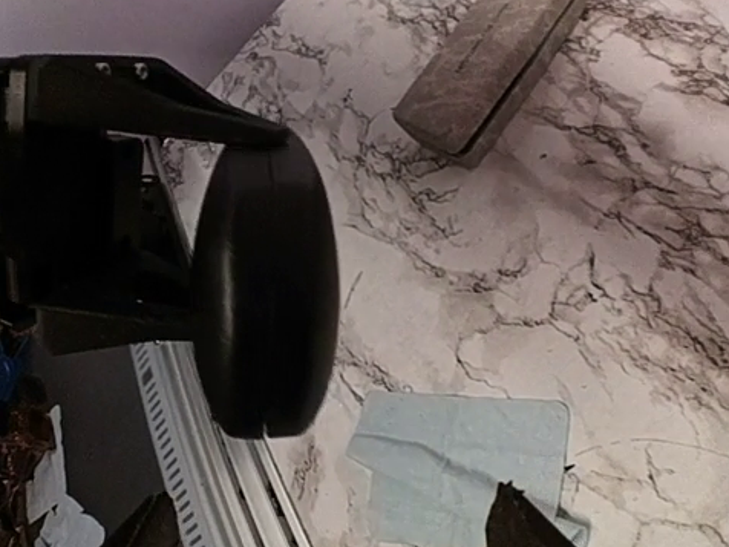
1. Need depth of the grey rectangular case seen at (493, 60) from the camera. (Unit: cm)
31.7
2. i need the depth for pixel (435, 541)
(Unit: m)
0.273
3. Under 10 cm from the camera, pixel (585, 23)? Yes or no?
No.
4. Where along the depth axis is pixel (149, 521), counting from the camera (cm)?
7.8
